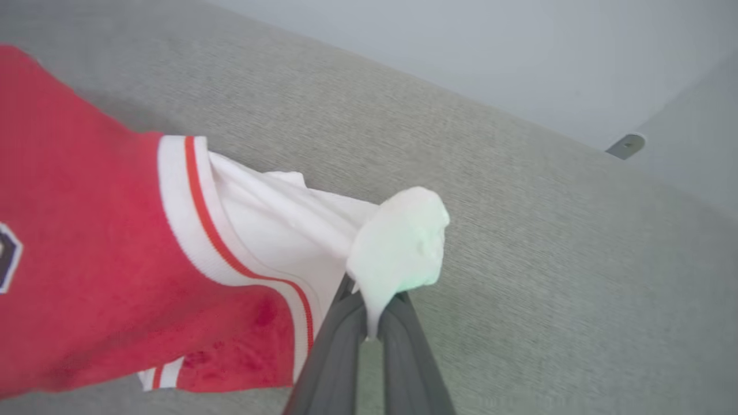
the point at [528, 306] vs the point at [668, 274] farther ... The point at [668, 274].
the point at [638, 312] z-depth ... 19 cm.
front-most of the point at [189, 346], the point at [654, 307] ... The point at [189, 346].
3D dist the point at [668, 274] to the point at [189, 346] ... 34 cm.
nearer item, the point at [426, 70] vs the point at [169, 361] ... The point at [169, 361].
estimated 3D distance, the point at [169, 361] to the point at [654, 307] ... 32 cm.
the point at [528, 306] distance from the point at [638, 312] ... 9 cm.
